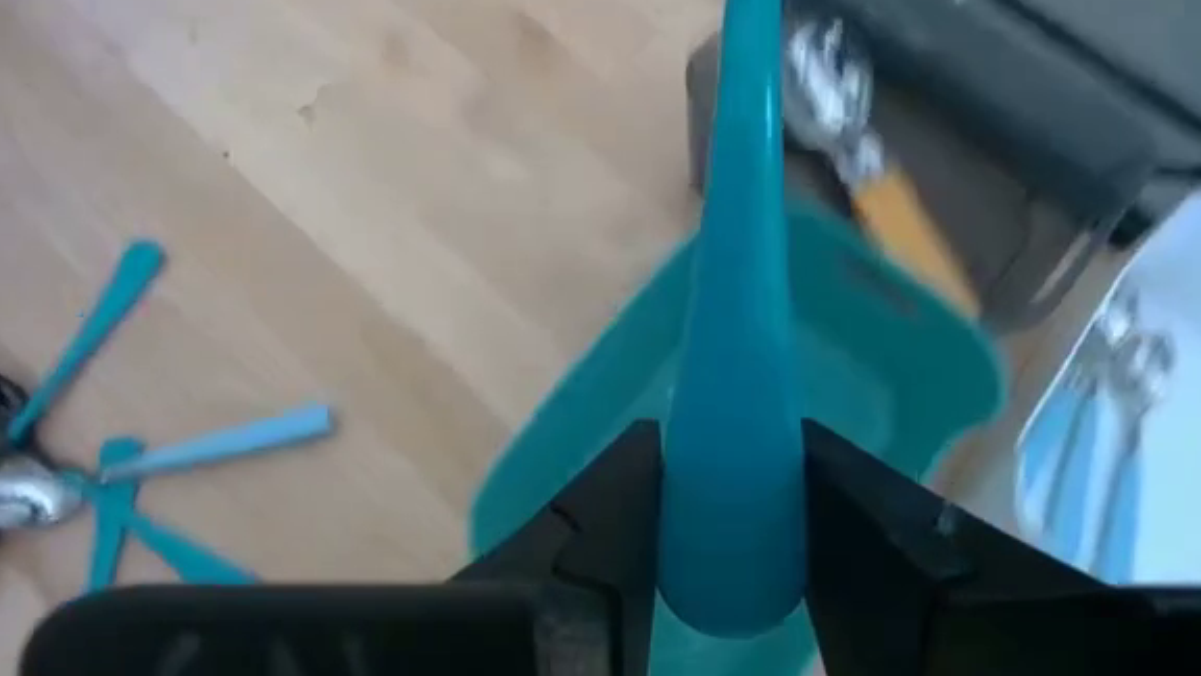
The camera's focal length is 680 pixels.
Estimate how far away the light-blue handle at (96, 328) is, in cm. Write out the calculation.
Physical size ≈ 11.3 cm
Opposite edges: (20, 442), (155, 242)
Size in the image = √((155 − 20)² + (442 − 242)²) = 241 px
Depth = focal length × physical size ÷ size in the image = 680 × 11.3 ÷ 241 = 31.9 cm
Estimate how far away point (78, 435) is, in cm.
32.4
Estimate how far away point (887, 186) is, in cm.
36.5
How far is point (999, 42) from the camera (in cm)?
33.3
